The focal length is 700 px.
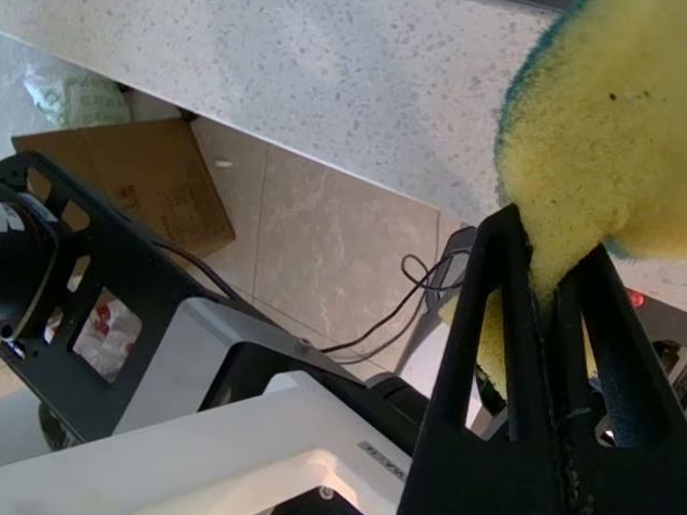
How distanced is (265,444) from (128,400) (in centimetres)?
18.1

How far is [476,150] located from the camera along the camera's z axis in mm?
315

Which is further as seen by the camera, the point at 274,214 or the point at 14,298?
the point at 274,214

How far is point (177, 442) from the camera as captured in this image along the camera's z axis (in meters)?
0.338

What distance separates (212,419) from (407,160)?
0.164m

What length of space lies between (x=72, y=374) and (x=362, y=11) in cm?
36.1

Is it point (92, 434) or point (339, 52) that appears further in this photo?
point (92, 434)

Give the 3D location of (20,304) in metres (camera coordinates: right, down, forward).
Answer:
(-0.228, 0.034, 0.552)

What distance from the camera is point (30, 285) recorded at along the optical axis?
0.550 meters

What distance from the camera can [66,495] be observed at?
277 mm

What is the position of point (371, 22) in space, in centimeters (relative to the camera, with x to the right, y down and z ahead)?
(1.4, -11.1, 33.6)

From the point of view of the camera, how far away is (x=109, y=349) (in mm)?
538

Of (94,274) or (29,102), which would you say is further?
(29,102)

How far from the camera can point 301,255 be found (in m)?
1.605

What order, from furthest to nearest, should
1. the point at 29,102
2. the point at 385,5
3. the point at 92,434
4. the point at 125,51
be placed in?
the point at 29,102 → the point at 92,434 → the point at 125,51 → the point at 385,5

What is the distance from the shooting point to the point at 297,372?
18.67 inches

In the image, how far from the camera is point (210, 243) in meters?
1.689

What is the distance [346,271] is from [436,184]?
119.7 cm

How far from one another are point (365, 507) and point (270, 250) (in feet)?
4.178

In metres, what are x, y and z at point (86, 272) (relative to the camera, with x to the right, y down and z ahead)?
(-0.185, 0.011, 0.556)

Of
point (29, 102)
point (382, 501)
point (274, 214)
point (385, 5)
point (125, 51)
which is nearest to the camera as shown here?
point (385, 5)

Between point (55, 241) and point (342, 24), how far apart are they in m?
0.308

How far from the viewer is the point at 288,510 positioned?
0.467 meters
